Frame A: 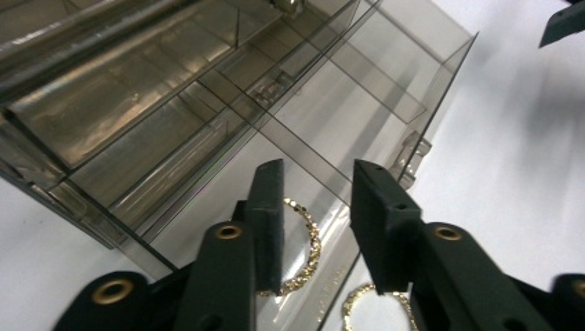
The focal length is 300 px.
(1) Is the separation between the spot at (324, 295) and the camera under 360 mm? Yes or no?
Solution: Yes
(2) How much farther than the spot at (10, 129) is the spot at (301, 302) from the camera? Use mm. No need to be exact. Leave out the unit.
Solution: 89
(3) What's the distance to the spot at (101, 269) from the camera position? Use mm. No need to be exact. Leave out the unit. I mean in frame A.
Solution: 140
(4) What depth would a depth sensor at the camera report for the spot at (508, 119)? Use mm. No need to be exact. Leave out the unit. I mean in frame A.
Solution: 253
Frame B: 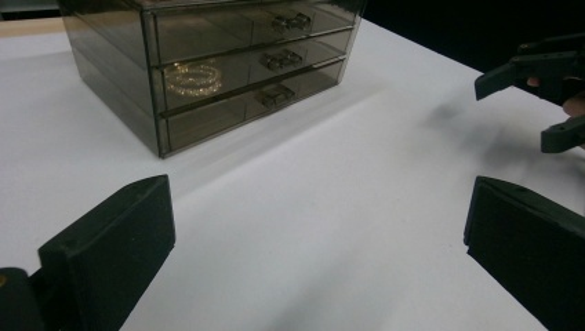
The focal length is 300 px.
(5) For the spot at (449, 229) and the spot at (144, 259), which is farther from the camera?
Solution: spot at (449, 229)
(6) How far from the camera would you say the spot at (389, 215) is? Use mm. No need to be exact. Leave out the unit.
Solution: 228
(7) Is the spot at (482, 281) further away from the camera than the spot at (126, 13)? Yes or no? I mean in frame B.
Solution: Yes
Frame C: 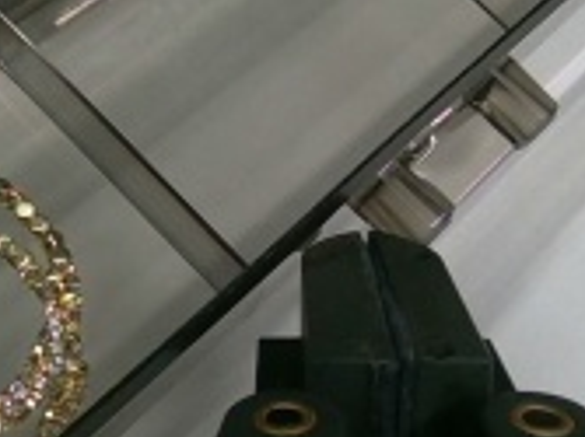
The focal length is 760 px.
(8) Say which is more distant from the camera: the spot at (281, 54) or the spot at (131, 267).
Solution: spot at (281, 54)
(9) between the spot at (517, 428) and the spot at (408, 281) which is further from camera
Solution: spot at (408, 281)
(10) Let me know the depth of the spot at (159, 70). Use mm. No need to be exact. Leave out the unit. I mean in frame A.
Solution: 95
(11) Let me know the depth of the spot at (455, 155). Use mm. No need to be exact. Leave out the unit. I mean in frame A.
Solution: 222
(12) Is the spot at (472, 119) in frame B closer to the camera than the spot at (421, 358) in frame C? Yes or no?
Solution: No
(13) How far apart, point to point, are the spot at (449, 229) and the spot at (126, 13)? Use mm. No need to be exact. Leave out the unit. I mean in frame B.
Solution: 257
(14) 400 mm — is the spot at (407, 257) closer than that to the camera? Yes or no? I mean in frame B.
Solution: Yes
